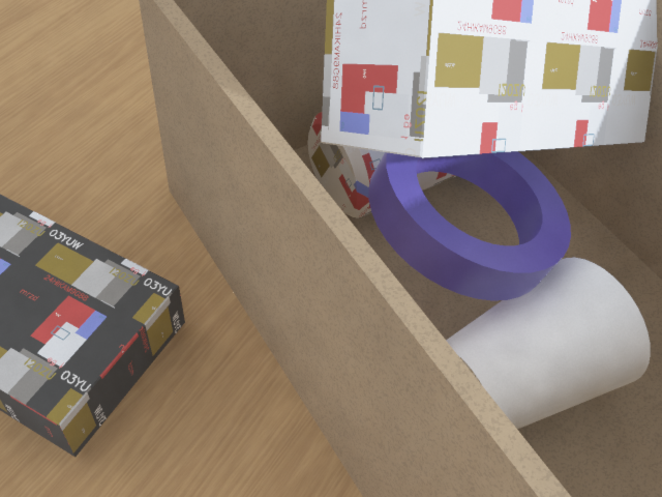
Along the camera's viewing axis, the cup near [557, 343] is 0.397 m out.
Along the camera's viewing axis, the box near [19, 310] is 0.429 m out.
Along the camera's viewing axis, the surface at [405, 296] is 0.290 m out.
